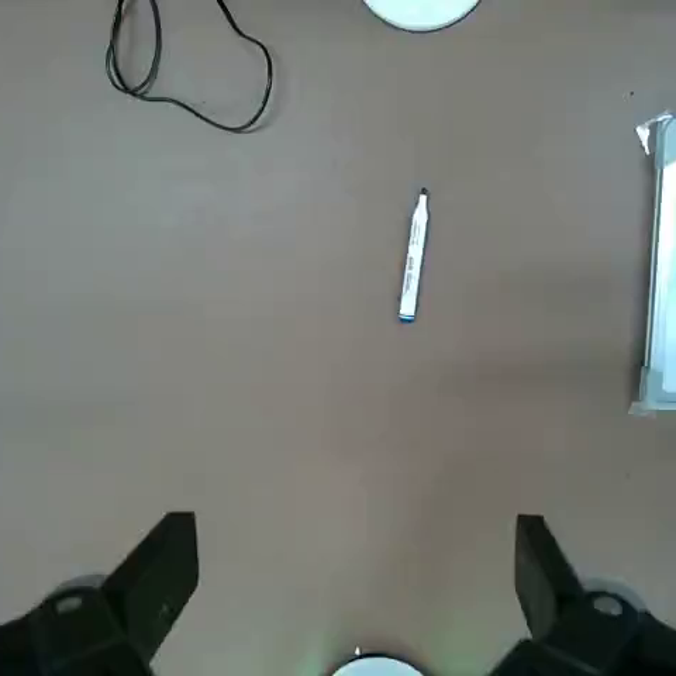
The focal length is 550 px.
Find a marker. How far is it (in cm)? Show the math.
Location: (421, 211)
Endpoints: (406, 322), (423, 189)
Apparent size = √((423 − 406)² + (322 − 189)²) = 134 px
Real size ≈ 13.7 cm
Distance = focal length × real size / apparent size = 550 × 13.7 / 134 = 56.2 cm
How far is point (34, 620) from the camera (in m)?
0.093
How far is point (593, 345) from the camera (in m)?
0.586
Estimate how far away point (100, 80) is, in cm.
54.3
